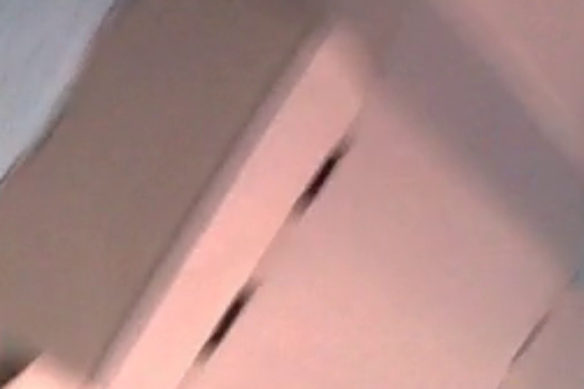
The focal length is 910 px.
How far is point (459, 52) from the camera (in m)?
0.274
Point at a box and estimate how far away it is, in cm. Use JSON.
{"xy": [217, 94], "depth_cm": 21.1}
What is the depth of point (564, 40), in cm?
30.7
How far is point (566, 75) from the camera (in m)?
0.314
